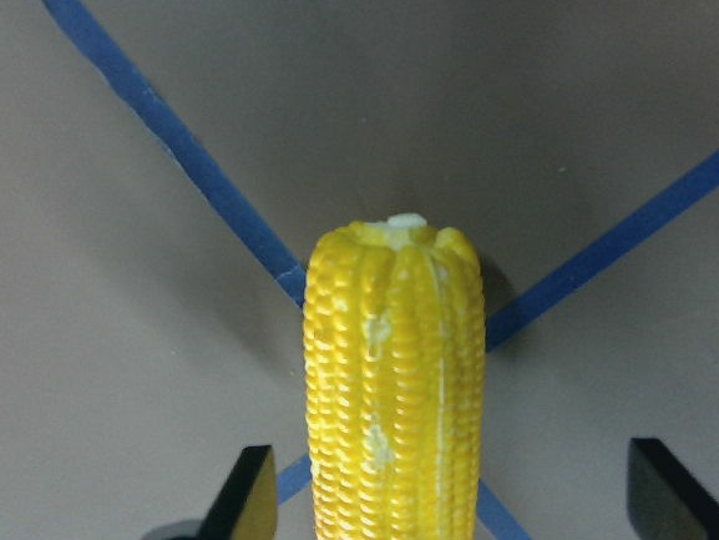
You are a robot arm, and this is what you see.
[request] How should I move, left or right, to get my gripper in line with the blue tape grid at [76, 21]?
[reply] Left, I think.
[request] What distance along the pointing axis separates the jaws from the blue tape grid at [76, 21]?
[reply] It's 2.8 centimetres.
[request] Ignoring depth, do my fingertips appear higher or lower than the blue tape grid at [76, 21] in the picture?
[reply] The fingertips are lower in the picture.
